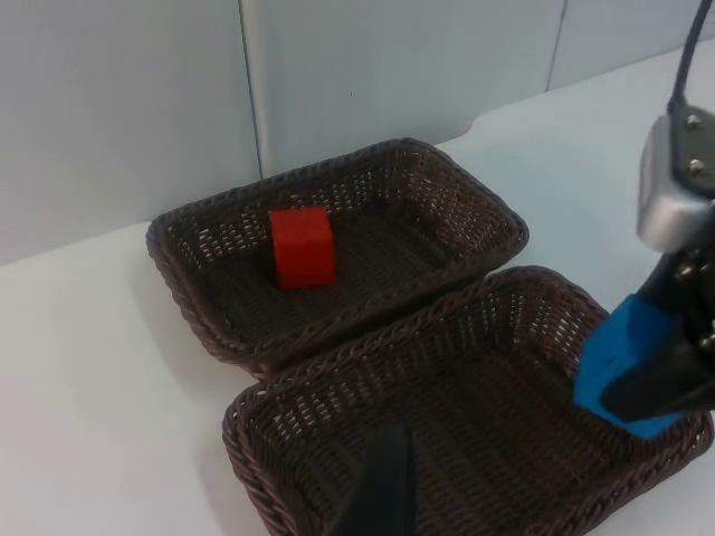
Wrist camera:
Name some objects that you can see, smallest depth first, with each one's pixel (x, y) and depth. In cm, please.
- brown wicker basket: [482, 376], 54.1 cm
- red cube: [302, 238], 57.1 cm
- brown wicker basket: [411, 226], 66.8 cm

